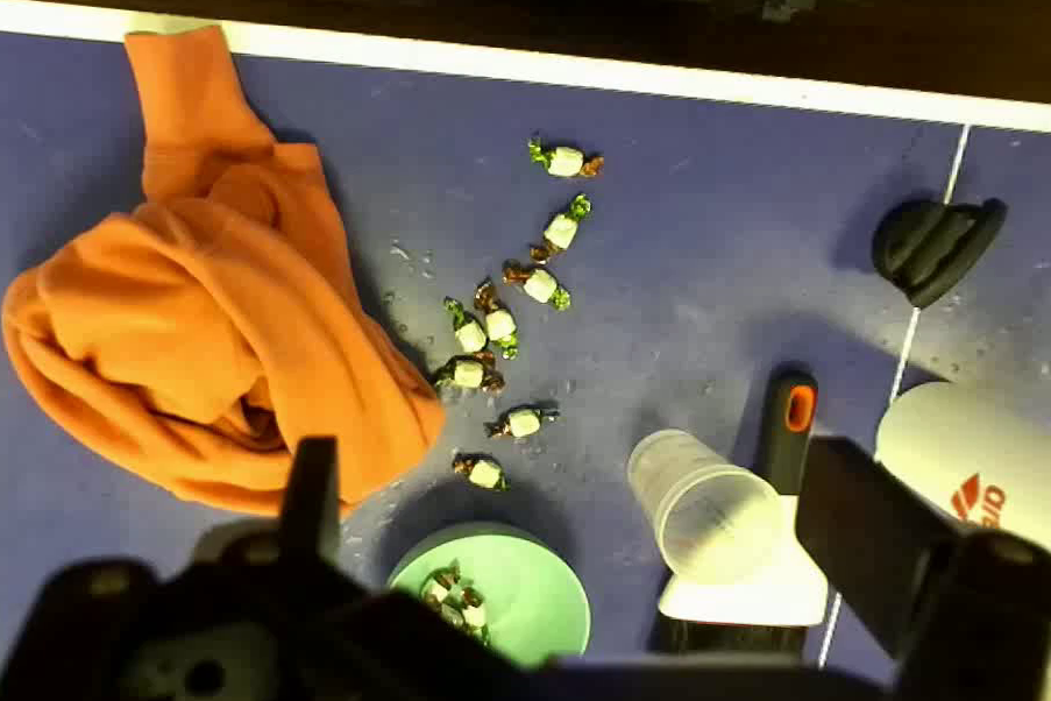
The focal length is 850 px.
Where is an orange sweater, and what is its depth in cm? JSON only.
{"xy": [199, 351], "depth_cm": 49.1}
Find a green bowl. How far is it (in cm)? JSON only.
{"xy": [525, 581], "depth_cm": 72.7}
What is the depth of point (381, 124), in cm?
61.7
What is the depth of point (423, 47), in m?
0.606
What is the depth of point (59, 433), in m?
0.672
